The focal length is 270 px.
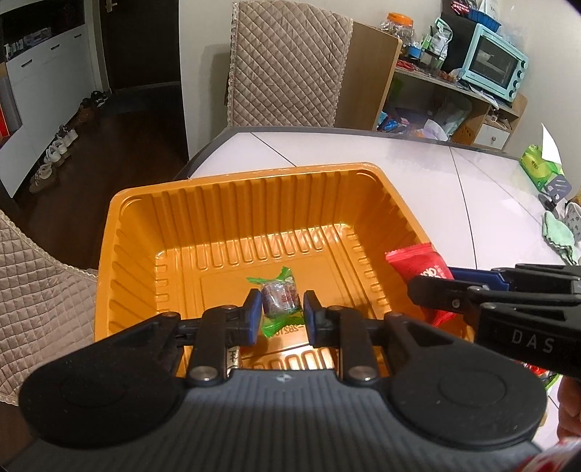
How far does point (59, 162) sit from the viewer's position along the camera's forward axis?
1.412m

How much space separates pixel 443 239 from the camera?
0.321 m

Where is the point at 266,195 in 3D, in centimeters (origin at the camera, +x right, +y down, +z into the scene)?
(-1.6, -3.3, 26.0)

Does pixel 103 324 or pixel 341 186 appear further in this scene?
pixel 341 186

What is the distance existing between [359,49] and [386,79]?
0.269 m

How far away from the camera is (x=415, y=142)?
0.490 m

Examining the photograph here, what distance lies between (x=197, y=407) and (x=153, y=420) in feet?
0.035

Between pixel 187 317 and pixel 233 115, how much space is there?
0.919 m

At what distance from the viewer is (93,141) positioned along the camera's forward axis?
165.7 cm

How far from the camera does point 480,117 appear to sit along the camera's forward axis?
0.945 meters

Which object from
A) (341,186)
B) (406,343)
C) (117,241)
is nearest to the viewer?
(406,343)

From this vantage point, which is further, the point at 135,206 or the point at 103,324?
the point at 135,206

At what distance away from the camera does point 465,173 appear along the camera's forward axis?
0.448 metres

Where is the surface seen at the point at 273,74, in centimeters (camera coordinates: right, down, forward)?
(-3.5, -57.1, 88.1)

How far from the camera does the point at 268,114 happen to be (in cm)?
99.6

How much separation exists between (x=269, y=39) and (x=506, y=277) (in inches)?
38.50

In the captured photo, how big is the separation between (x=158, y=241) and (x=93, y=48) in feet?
9.462

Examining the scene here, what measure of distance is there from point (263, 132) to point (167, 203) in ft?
0.821

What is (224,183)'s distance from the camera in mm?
240

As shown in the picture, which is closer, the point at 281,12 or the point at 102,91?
the point at 281,12

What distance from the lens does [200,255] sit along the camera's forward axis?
0.263 meters

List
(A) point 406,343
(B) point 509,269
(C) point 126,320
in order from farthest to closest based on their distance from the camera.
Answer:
1. (C) point 126,320
2. (B) point 509,269
3. (A) point 406,343

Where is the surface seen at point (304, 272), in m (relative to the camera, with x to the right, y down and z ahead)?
(0.020, 0.042, 0.266)
